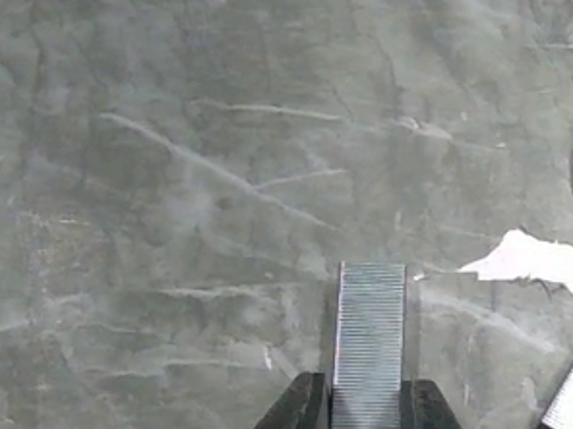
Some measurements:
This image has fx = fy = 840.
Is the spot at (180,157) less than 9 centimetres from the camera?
Nope

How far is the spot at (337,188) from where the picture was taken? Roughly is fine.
About 17 centimetres

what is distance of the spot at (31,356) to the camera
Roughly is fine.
About 16 centimetres

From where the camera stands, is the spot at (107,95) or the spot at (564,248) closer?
The spot at (564,248)

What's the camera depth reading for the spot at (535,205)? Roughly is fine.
About 17 centimetres

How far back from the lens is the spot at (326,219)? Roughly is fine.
About 17 centimetres

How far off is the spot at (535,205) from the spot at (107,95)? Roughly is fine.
About 9 centimetres

